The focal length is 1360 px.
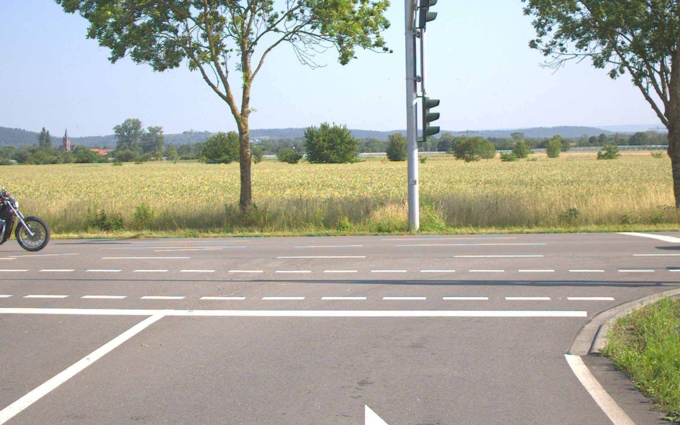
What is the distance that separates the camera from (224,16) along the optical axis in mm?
43410

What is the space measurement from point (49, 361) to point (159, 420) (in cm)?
271

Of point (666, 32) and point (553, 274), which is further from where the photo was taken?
point (666, 32)

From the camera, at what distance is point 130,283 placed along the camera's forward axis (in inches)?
688

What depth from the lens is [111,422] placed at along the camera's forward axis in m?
8.15

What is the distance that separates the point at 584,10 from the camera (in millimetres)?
41598

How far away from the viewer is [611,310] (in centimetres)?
1432

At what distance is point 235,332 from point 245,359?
5.65 feet

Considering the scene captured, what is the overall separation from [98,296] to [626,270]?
782 cm

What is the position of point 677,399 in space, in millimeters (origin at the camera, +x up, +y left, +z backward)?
(-1195, -2168, -8703)

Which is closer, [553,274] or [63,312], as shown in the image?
[63,312]

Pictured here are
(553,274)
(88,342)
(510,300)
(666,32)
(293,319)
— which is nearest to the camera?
(88,342)

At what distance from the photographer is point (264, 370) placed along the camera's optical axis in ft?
33.6

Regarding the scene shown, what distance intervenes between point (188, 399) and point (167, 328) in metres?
3.94

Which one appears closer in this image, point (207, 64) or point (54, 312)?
point (54, 312)

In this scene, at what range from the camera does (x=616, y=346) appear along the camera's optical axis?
10968mm

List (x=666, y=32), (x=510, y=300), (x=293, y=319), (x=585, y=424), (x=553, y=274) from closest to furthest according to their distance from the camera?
(x=585, y=424), (x=293, y=319), (x=510, y=300), (x=553, y=274), (x=666, y=32)

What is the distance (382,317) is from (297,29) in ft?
94.7

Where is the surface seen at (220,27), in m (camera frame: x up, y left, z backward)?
(5.77, 3.78, -42.76)

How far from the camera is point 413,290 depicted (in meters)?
16.4

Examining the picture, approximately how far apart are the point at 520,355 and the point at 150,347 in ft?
10.2

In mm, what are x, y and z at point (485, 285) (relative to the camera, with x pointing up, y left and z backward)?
(-908, -1808, -16912)

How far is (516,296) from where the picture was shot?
1572cm
